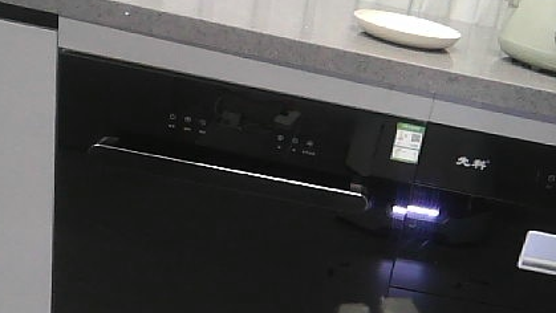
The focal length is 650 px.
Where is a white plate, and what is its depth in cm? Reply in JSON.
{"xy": [441, 35], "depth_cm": 121.9}
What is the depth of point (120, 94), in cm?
103.8
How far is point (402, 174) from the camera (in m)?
1.088
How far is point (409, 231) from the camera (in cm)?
112.8
